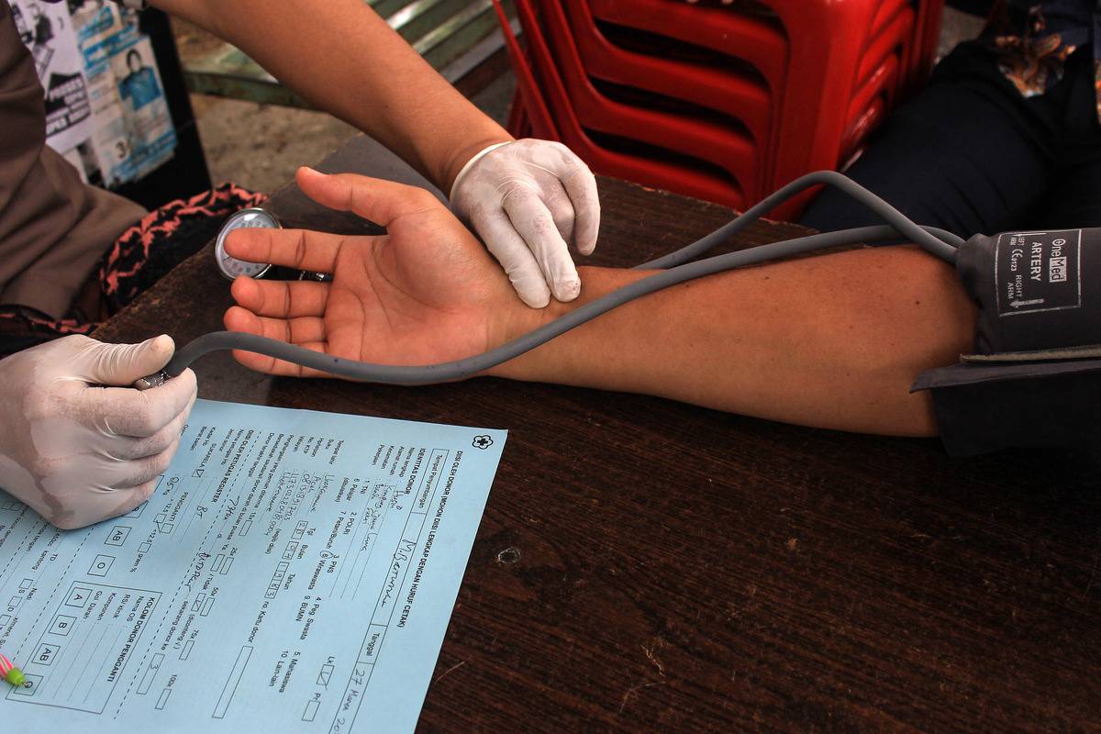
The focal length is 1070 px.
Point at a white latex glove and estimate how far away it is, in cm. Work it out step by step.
Location: (530, 214)
Opposite edges: (497, 143), (571, 299)
Size in the image = √((571 - 497)² + (299 - 143)²) = 173 px
True size ≈ 11.0 cm
Depth = focal length × true size / size in the image = 1070 × 11.0 / 173 = 68.0 cm
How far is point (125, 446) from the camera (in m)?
0.569
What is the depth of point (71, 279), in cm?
77.3
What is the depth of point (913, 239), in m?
0.615
